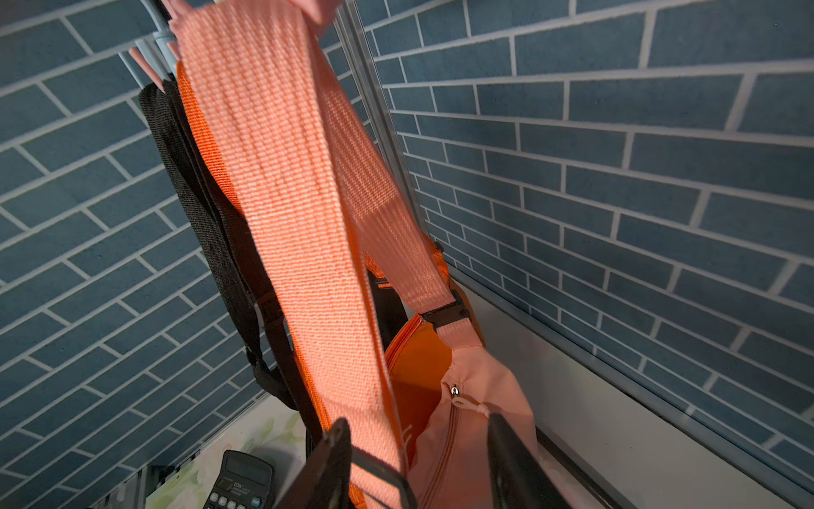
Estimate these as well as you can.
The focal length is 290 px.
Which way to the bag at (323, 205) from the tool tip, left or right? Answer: left
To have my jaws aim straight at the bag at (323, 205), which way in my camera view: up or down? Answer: up
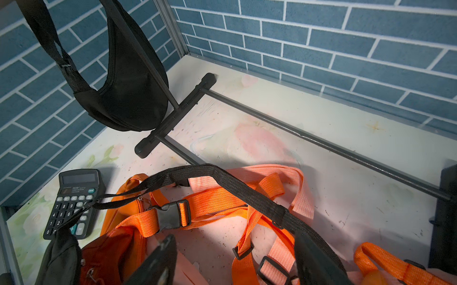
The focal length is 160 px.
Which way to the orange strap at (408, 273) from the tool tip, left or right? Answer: right
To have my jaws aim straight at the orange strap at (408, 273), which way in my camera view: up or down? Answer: down
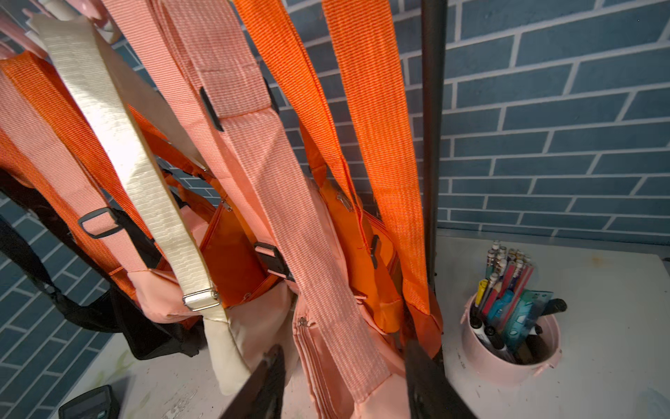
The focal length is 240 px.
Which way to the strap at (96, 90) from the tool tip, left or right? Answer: left
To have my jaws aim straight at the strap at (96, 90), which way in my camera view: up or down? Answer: up
